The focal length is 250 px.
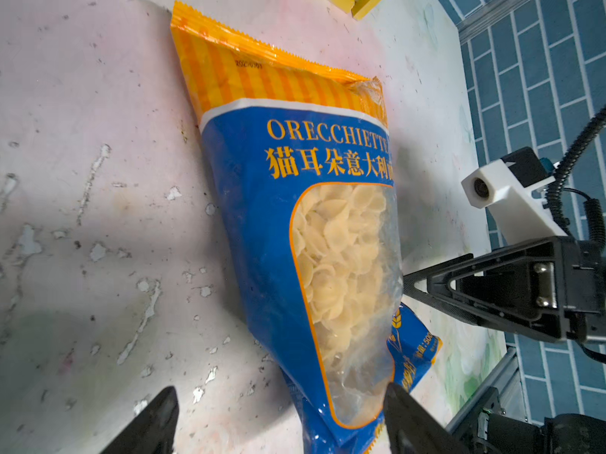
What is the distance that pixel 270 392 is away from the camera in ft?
0.539

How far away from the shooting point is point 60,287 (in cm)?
10.3

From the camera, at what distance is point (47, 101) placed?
113 mm

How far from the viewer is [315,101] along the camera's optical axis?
0.538 feet

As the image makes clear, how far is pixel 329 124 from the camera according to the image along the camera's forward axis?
165 millimetres

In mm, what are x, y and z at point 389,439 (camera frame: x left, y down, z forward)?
(-30, 68, 85)

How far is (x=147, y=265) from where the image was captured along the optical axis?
0.128m

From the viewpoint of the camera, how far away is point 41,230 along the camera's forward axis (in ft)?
0.336

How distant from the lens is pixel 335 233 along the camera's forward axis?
5.88 inches

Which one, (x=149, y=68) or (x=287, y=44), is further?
(x=287, y=44)

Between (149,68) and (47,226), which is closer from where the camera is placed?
(47,226)

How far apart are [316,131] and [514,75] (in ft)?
2.398

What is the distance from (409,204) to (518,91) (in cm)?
51.3

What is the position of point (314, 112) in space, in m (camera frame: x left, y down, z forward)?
(-0.006, -0.063, 0.160)

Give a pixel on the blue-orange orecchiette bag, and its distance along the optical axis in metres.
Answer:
(280,235), 0.131 metres

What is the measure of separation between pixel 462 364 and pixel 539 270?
0.272 m

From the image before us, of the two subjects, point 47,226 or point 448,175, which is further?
point 448,175

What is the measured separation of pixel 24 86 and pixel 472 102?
33.08 inches
